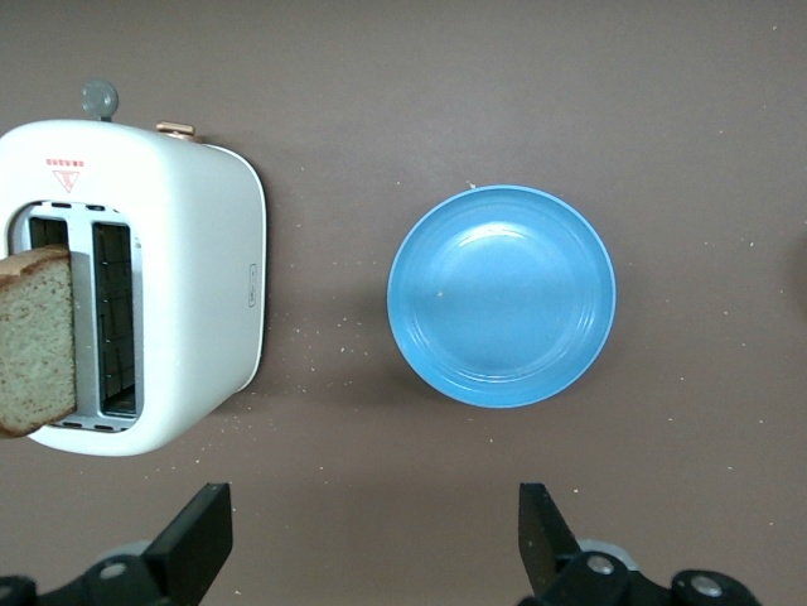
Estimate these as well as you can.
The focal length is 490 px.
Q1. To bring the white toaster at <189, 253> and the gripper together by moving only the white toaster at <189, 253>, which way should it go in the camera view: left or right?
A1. right

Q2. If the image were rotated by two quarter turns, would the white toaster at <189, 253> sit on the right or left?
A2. right

